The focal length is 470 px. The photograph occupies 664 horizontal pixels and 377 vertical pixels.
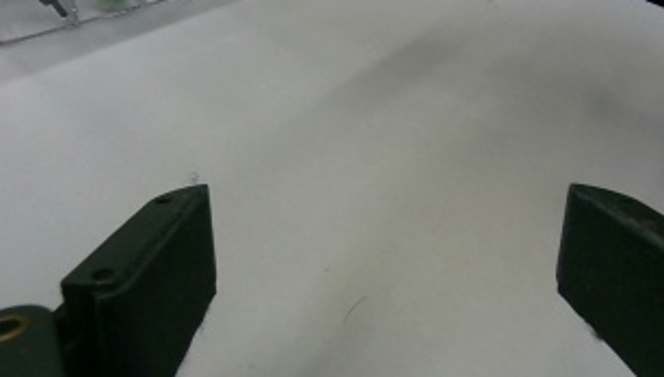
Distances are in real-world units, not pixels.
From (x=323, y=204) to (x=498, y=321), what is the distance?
0.280 feet

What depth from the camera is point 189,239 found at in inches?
3.42

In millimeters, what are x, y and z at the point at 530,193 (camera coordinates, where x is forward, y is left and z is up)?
(232, -100, -3)

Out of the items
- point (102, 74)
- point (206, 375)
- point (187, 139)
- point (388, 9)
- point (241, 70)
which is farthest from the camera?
point (388, 9)

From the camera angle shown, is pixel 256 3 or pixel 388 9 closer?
pixel 256 3

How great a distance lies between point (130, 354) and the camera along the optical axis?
67mm

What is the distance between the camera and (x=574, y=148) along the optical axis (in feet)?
0.86

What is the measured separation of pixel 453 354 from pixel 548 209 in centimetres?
9.9

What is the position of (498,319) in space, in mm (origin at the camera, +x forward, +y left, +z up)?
(181, -65, -51)

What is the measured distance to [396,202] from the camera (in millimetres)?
214

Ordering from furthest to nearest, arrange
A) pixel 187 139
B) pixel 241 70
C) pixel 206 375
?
pixel 241 70 > pixel 187 139 > pixel 206 375

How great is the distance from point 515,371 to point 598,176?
0.14m

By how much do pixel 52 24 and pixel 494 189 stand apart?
0.25 metres

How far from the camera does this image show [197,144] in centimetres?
21.9

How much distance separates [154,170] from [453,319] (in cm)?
13.8

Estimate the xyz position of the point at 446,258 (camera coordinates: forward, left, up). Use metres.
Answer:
(0.197, -0.049, -0.030)

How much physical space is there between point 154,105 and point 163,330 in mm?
178

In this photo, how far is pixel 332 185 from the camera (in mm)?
215

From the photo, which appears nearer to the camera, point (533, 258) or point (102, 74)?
point (533, 258)

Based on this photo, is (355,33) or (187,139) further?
(355,33)

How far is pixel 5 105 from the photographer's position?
0.708 ft

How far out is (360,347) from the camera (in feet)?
0.54

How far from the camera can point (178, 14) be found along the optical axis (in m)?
0.29
